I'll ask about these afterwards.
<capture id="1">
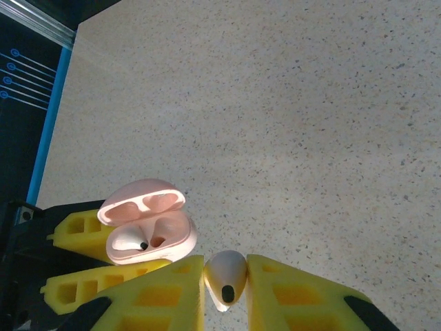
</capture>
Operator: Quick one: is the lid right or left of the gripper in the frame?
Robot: left
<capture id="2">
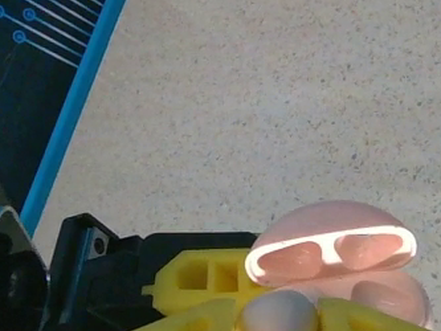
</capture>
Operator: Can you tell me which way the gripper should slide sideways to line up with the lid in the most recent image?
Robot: right
